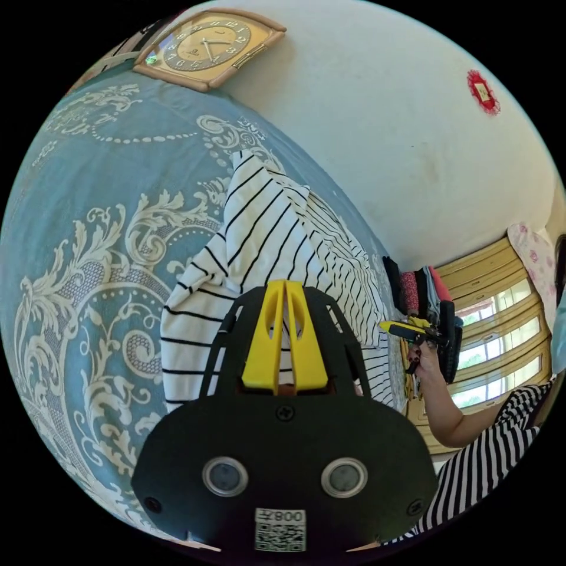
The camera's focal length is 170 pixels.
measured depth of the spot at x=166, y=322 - 116mm.
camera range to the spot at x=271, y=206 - 243mm.
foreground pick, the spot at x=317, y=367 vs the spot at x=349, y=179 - The spot at x=317, y=367.
